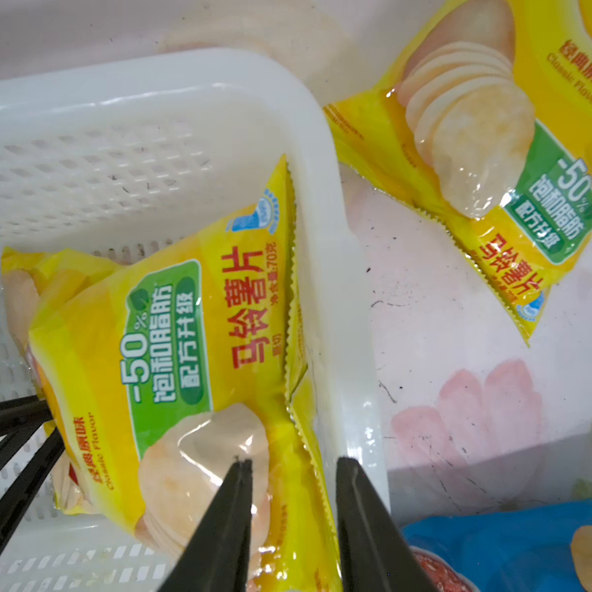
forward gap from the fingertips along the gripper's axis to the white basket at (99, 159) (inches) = 3.4
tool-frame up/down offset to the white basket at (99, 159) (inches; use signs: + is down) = -2.8
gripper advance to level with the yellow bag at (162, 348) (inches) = 1.9
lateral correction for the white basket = left
